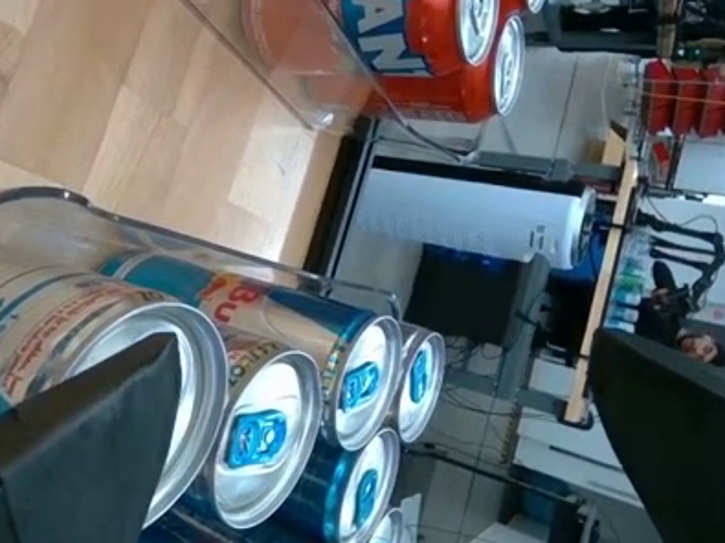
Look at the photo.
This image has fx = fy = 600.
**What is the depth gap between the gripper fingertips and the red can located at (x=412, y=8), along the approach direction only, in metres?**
0.212

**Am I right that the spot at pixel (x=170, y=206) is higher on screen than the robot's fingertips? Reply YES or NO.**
YES

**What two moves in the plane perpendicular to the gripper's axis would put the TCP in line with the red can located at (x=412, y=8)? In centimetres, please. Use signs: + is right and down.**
(+3.0, -7.0)

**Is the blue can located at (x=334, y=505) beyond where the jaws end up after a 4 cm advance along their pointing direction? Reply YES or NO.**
YES

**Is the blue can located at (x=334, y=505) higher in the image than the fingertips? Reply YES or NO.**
NO

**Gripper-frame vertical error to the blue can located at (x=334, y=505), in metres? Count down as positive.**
+0.111

